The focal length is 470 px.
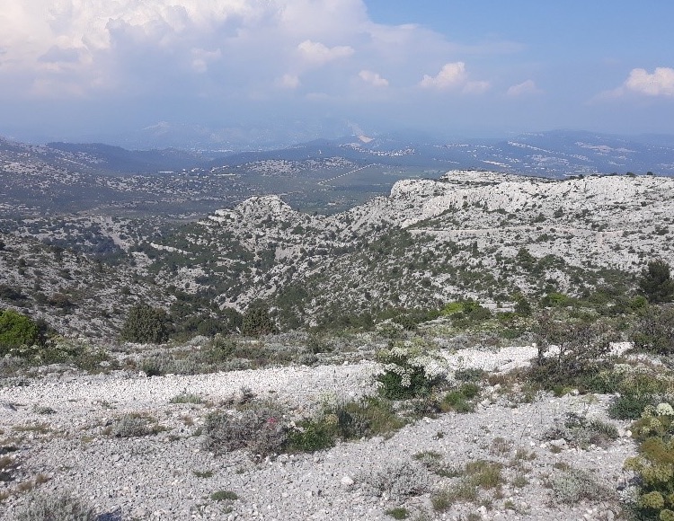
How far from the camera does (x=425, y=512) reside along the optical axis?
712cm

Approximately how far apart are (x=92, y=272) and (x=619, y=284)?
52994 mm

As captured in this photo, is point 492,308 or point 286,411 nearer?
point 286,411

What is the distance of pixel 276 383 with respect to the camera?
14117 mm

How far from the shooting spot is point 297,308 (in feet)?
193

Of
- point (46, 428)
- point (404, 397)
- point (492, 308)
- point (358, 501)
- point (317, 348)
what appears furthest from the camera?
point (492, 308)

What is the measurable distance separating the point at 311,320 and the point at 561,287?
2493 centimetres

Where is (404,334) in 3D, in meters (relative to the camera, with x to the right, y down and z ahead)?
(3.41, 3.73, 23.45)

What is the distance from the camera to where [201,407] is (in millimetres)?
12070

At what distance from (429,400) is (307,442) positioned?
3.68 metres

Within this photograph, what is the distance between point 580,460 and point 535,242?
47.6 m

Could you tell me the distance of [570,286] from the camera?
1615 inches

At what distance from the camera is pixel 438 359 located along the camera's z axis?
1405 cm

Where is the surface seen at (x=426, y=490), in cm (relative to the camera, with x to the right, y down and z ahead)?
(149, 384, 776)

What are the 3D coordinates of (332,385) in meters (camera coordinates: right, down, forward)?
(-0.12, 3.67, 13.66)

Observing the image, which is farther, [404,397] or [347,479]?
[404,397]

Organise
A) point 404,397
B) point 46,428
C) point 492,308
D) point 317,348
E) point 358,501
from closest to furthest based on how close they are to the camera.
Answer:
1. point 358,501
2. point 46,428
3. point 404,397
4. point 317,348
5. point 492,308

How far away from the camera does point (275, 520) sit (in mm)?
7035

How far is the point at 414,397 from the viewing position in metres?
12.4

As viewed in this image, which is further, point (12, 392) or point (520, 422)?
point (12, 392)

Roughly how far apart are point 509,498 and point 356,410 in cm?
461

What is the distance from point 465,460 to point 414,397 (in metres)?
3.59

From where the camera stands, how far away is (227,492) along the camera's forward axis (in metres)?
7.72
